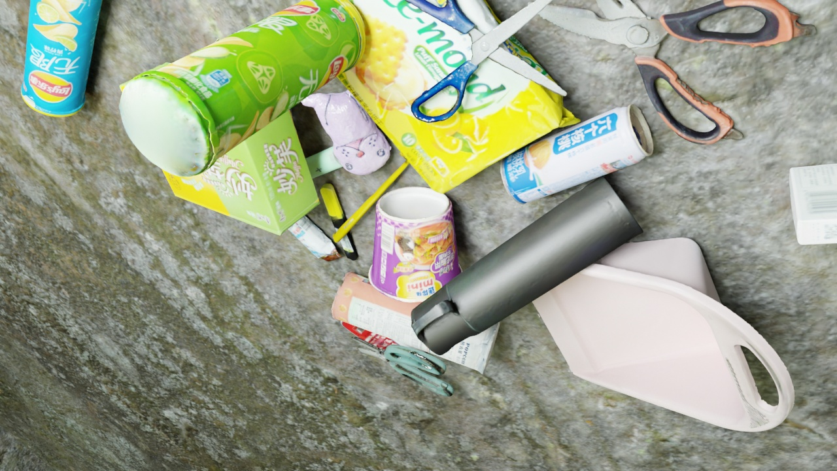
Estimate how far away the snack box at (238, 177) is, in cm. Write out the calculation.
Edges: (171, 189), (295, 127)
Physical size parallel to the image plane ≈ 15.9 cm
Apparent size = √((295 - 171)² + (189 - 127)²) = 139 px
Focal length ≈ 600 px
Distance from the camera = focal length · physical size / apparent size = 600 · 15.9 / 139 = 68.6 cm
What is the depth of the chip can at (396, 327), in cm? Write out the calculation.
Edges: (335, 294), (491, 349)
Physical size parallel to the image plane ≈ 21.9 cm
Apparent size = √((491 - 335)² + (349 - 294)²) = 165 px
Distance from the camera = focal length · physical size / apparent size = 600 · 21.9 / 165 = 79.6 cm
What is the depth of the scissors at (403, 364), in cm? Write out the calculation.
Edges: (358, 340), (453, 387)
Physical size parallel to the image plane ≈ 15.1 cm
Apparent size = √((453 - 358)² + (387 - 340)²) = 106 px
Distance from the camera = focal length · physical size / apparent size = 600 · 15.1 / 106 = 85.5 cm
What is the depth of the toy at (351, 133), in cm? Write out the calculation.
Edges: (320, 93), (371, 173)
Physical size parallel to the image plane ≈ 10.3 cm
Apparent size = √((371 - 320)² + (173 - 93)²) = 95 px
Distance from the camera = focal length · physical size / apparent size = 600 · 10.3 / 95 = 65.1 cm
